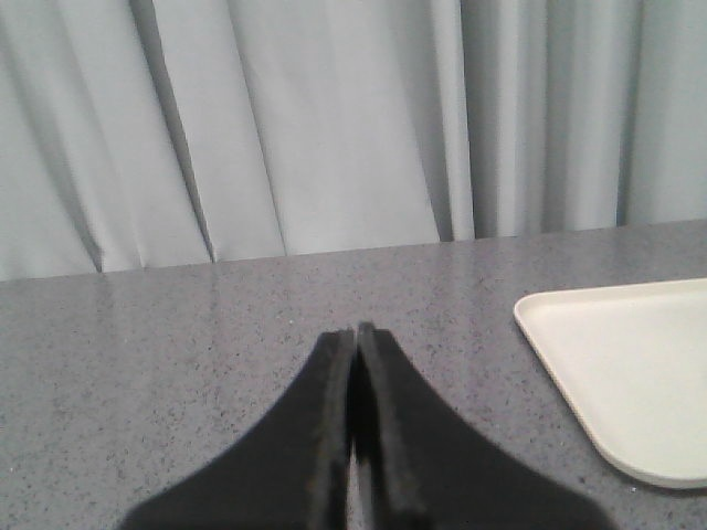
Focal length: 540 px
From this vantage point, how far off is point (141, 243)? I need it in inches.

25.8 inches, roughly.

Out of point (55, 221) and point (331, 289), which one is the farther away?

Point (55, 221) is more distant.

Work out how far point (165, 393) is from the camera's viewpoint. I need it in inches.

It's about 16.0 inches away.

How far is point (55, 221) located from point (141, 243)? I need it in inches.

Approximately 4.1 inches.

Who's closer to the camera, point (122, 183) or point (340, 433)?

It looks like point (340, 433) is nearer.

i need the depth for point (56, 31)
I need it in inches.

The camera is 22.9 inches from point (56, 31).

